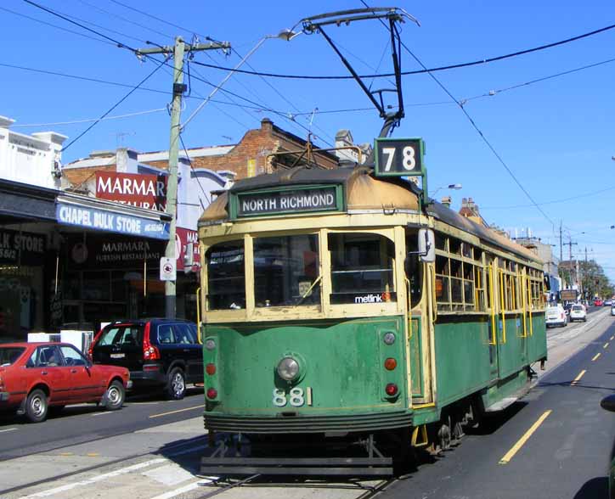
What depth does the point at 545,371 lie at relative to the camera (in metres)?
25.4

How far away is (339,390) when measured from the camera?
8.42 metres

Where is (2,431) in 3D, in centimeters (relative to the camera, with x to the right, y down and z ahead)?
(-520, 311, 1450)

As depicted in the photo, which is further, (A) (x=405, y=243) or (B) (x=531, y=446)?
(B) (x=531, y=446)

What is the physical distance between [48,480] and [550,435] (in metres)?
7.12

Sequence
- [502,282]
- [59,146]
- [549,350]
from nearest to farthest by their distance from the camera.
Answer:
[502,282], [59,146], [549,350]

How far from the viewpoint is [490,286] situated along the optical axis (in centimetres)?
1235

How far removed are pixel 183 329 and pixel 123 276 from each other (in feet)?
23.5

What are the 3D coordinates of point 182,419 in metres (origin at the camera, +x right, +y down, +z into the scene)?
(-2.28, 3.10, 15.45)

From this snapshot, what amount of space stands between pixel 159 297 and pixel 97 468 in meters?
19.1

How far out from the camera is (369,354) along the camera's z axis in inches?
332

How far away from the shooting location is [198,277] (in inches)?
394

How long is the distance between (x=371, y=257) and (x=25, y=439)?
7.43m

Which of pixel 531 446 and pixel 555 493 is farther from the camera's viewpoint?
pixel 531 446

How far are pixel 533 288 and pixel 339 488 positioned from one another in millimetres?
10327

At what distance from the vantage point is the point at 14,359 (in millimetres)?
15641

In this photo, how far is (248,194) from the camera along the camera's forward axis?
8.95 meters

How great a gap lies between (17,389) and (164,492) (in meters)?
7.60

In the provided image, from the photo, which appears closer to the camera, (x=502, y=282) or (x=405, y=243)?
(x=405, y=243)

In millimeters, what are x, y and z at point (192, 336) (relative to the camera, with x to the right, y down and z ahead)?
(-2842, 2150, 20984)

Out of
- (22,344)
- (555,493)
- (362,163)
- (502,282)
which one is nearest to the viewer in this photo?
(555,493)

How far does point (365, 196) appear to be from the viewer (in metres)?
8.72

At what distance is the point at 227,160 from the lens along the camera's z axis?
129 ft
